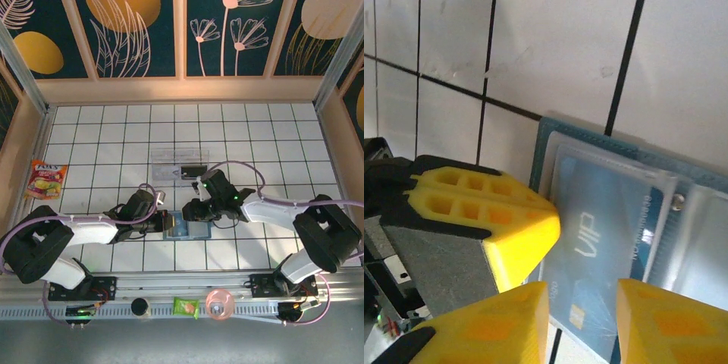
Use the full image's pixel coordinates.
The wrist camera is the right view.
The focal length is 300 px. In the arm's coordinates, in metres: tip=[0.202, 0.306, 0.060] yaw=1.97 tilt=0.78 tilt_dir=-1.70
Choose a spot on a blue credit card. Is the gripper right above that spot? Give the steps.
Blue credit card: at (597, 243)
Where the gripper would land: (643, 260)
Error right in the image ≈ -0.024 m
Error up in the image ≈ 0.003 m
Image right, in the arm's axes = (cos(yaw), sin(yaw)) = (cos(1.97), sin(1.97)) = (-0.389, 0.921)
Image up, in the arm's axes = (-sin(yaw), cos(yaw)) = (-0.921, -0.389)
Move = error right · image right + error up · image up = -0.024 · (-0.389, 0.921) + 0.003 · (-0.921, -0.389) = (0.007, -0.023) m
Target = tip + move = (0.202, 0.306) + (0.007, -0.023) = (0.209, 0.283) m
Distance to move = √(0.007² + (-0.023)²) = 0.024 m
Lined up (within 0.02 m)? 0.024 ≥ 0.02, so no
